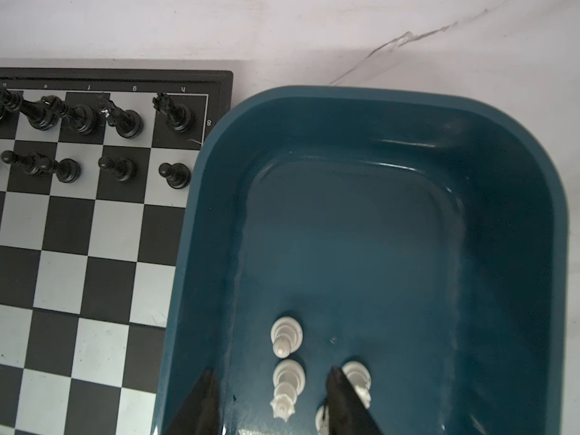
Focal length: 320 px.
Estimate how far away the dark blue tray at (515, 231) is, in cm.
13.6
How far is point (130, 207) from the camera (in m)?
0.210
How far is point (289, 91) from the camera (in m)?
0.153
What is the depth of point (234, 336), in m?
0.206
